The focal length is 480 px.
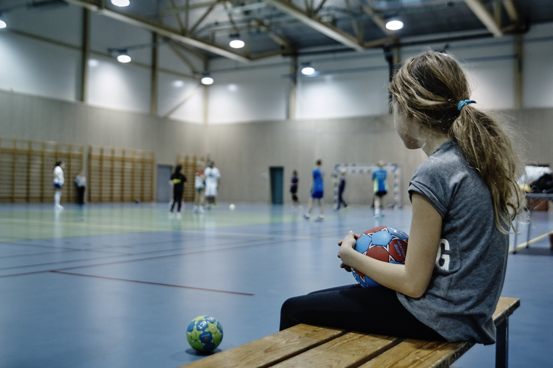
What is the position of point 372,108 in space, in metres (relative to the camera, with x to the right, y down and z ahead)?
(5.26, -4.12, 26.36)

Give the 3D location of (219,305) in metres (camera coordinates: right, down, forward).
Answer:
(-0.43, 0.92, 3.67)

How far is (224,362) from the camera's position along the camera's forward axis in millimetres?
1494

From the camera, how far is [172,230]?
1013 cm

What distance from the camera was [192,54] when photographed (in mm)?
29734

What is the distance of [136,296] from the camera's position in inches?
154

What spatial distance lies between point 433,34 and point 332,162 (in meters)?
8.62

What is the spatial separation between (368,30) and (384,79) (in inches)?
106

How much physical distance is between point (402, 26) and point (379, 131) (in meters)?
10.4

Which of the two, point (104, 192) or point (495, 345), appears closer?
point (495, 345)

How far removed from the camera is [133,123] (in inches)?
1049

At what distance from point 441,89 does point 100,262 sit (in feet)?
16.1

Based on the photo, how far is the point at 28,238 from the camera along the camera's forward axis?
26.0 ft

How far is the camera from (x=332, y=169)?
1102 inches

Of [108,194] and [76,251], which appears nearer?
[76,251]

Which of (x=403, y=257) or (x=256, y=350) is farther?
(x=403, y=257)

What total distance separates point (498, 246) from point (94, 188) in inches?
1001

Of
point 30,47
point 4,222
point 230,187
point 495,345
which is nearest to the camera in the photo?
point 495,345

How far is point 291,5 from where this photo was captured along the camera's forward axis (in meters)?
17.7

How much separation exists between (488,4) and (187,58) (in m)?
17.0

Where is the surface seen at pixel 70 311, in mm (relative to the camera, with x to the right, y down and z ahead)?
(-1458, 903, 3420)

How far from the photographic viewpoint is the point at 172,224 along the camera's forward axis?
11.7 metres

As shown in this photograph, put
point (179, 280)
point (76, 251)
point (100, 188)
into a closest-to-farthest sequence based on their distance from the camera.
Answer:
point (179, 280) < point (76, 251) < point (100, 188)
